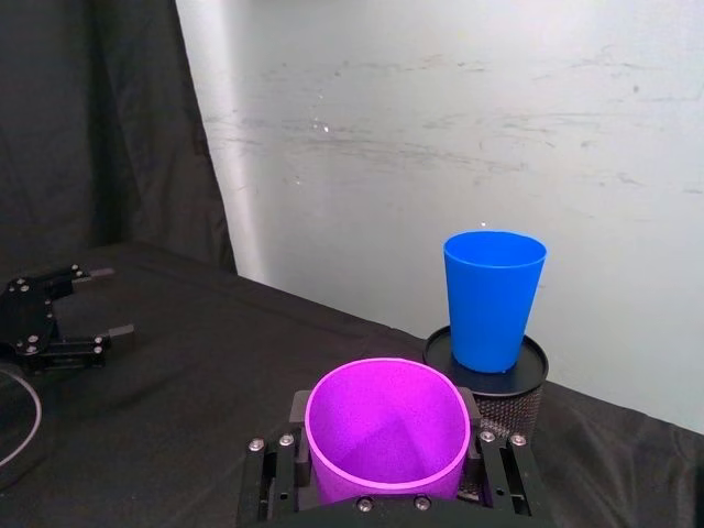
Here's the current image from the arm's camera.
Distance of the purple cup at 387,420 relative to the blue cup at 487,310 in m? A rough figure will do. 0.12 meters.
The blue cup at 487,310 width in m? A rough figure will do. 0.05 meters.
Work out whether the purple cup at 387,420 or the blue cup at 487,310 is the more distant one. The blue cup.
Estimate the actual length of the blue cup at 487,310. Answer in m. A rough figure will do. 0.09 meters.
